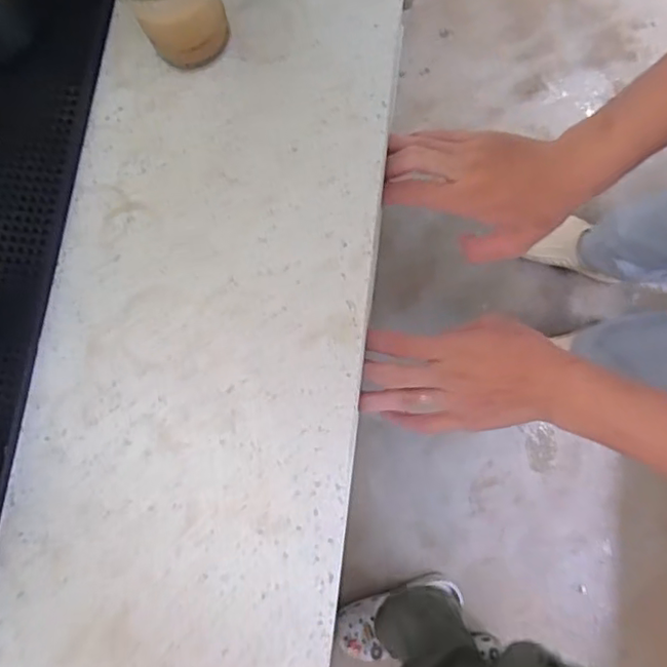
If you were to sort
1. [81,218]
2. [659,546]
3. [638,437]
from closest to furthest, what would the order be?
[638,437], [81,218], [659,546]

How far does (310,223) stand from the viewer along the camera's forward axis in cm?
47.1

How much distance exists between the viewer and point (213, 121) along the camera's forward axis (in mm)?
479

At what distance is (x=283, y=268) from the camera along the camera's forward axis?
1.534 ft

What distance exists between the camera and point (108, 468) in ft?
1.50

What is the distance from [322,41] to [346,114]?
65mm

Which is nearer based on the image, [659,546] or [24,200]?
[24,200]

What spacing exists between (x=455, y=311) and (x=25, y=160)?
2.933 ft

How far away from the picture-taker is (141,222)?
0.47 m

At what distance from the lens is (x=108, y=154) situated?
47.8cm

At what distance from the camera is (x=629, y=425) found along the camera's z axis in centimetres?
43.4

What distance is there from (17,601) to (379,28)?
50.2 cm

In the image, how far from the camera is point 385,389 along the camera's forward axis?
504mm

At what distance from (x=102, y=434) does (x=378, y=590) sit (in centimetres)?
84.8

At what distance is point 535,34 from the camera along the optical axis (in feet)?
4.10

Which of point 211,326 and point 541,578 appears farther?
point 541,578

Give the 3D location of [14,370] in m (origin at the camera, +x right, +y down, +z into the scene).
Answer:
(-0.237, 0.025, 0.465)

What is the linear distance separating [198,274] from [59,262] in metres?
0.11

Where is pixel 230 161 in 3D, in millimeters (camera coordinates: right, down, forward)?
(-82, -137, 478)

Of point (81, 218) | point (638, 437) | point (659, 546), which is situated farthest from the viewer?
point (659, 546)

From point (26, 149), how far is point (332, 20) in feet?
0.87

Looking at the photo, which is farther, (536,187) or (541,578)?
(541,578)

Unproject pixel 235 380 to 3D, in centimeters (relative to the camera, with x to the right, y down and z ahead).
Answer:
(-7.3, 3.2, 46.2)
